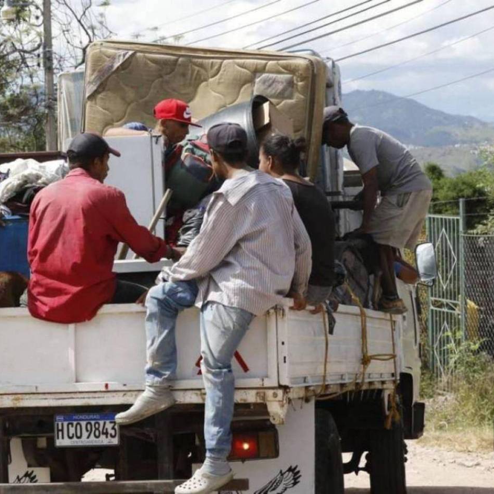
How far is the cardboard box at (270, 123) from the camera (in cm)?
1425.2
